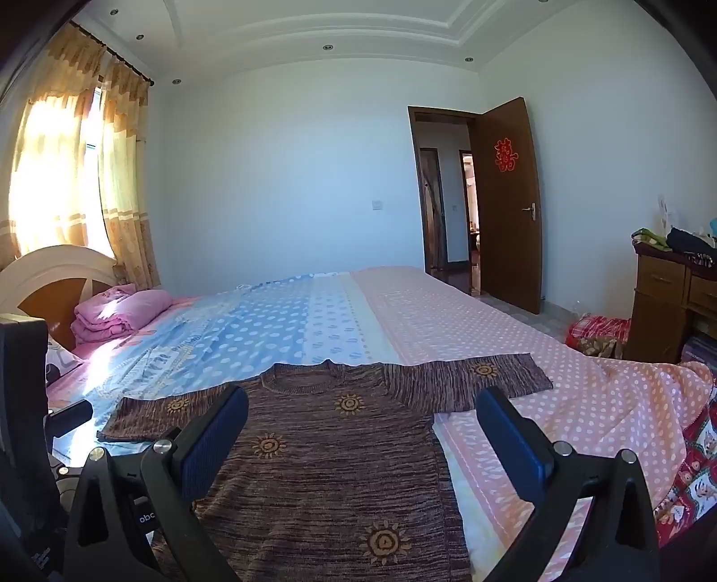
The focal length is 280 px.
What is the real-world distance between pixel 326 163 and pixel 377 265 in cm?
108.3

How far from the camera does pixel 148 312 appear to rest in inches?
44.23

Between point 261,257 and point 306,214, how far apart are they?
57.2cm

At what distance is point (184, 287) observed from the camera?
2.332 metres

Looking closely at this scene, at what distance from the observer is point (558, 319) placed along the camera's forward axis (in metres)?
1.965

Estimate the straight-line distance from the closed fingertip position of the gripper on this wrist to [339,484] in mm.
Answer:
251

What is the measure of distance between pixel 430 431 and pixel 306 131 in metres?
2.623

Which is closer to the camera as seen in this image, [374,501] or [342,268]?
[374,501]

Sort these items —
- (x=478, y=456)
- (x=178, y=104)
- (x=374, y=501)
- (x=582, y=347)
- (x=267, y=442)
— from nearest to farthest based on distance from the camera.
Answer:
(x=374, y=501) → (x=478, y=456) → (x=267, y=442) → (x=582, y=347) → (x=178, y=104)

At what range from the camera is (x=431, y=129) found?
368.2 centimetres

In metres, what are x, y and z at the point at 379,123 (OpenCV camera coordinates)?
(0.174, -1.773, 2.213)

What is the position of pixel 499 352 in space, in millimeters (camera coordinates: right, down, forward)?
(305, 98, 550)

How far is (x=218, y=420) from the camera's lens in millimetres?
89

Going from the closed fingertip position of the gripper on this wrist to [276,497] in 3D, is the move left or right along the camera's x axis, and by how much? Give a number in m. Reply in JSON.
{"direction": "left", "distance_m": 0.107}

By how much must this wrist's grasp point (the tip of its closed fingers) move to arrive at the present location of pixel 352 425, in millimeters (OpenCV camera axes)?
(-15, 145, 272)

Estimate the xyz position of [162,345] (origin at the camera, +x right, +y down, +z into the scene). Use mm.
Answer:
(-704, 131, 785)

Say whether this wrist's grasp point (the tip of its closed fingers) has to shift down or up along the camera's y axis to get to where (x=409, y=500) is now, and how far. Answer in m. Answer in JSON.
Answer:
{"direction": "down", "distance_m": 0.191}

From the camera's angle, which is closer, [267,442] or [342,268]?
[267,442]

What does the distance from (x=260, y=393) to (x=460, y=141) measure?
189.32 inches

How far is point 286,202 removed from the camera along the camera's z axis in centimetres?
231.8

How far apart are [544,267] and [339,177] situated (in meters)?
2.051

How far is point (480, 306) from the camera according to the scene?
857mm

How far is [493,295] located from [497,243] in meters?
0.589

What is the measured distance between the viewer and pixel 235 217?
7.444 feet

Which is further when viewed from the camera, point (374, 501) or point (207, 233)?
point (207, 233)

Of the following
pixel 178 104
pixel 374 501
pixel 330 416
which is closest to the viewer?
pixel 374 501

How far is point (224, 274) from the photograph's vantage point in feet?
7.801
